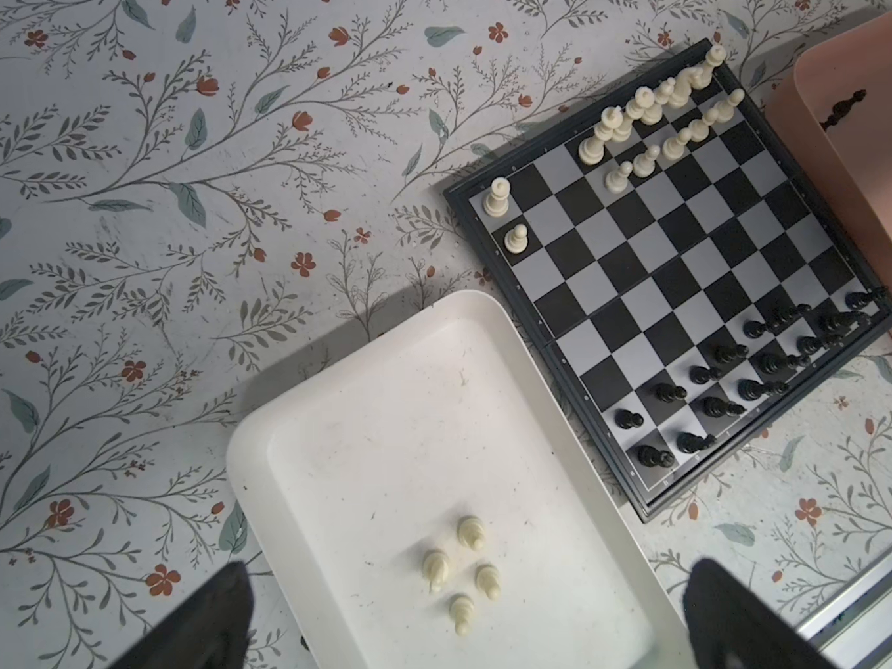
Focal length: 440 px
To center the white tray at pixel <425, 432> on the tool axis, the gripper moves 3cm left and 10cm down.
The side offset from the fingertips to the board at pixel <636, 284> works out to 12cm right.
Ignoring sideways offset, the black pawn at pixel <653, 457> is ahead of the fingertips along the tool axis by 16cm.
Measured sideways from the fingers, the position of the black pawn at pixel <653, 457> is 12cm right.
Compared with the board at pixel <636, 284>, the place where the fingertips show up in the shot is lower.
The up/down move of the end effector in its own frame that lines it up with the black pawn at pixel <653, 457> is 10cm down.
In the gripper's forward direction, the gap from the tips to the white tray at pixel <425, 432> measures 18cm.
